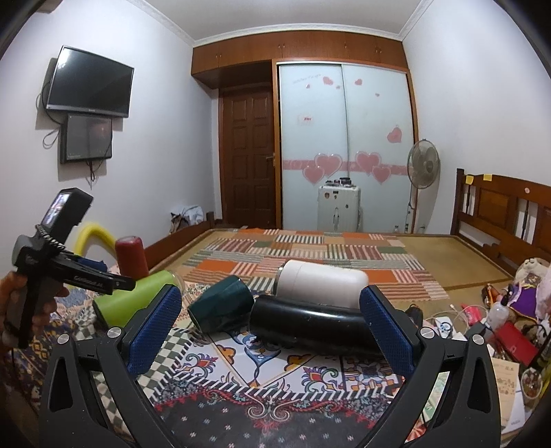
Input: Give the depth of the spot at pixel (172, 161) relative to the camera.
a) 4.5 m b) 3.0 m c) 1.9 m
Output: c
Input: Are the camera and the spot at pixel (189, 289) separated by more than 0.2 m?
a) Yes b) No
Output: a
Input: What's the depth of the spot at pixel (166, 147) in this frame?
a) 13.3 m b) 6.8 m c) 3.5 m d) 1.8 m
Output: d
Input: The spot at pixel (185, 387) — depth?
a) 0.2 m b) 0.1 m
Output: a
